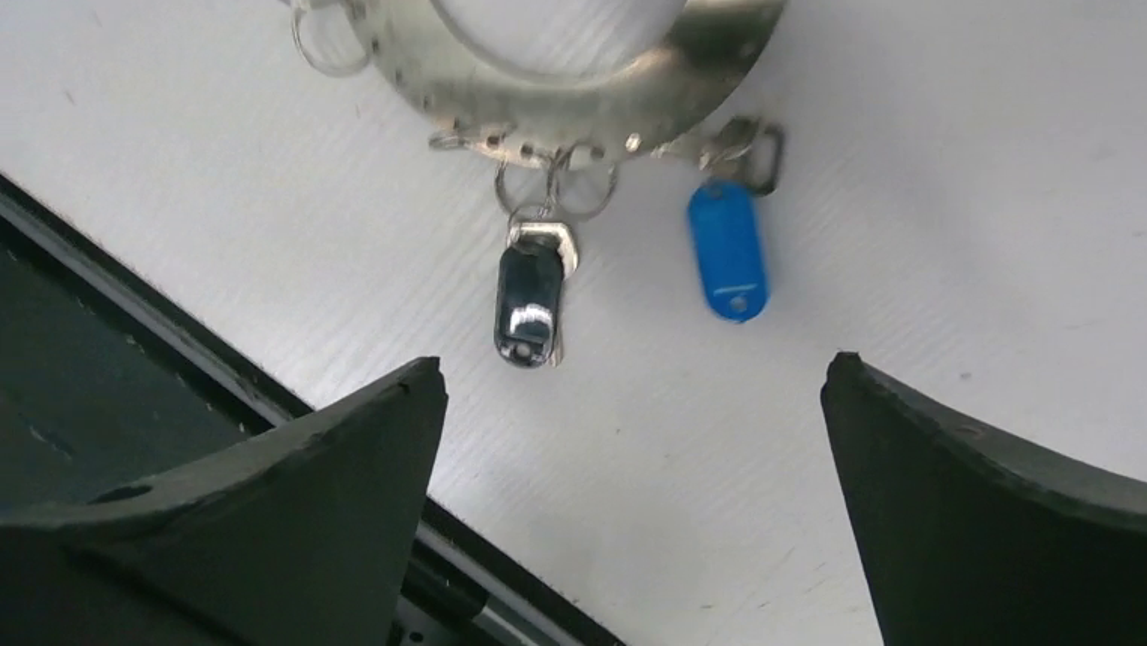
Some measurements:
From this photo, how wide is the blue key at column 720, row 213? I'd say 0.021 meters.
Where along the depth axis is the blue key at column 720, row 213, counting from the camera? 0.209 meters.
